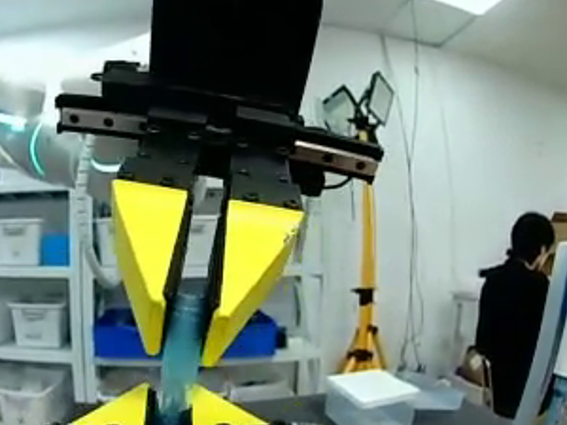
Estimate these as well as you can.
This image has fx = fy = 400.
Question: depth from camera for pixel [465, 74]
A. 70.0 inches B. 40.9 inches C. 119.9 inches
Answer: C. 119.9 inches

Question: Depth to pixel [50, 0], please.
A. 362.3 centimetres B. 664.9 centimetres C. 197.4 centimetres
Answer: C. 197.4 centimetres

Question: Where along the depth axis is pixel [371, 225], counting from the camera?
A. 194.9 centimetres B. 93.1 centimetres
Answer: A. 194.9 centimetres

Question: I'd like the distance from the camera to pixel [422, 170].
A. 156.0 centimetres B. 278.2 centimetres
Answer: B. 278.2 centimetres

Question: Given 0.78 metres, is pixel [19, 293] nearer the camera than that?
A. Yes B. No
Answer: B. No

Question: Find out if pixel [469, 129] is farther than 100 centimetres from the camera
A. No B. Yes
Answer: B. Yes

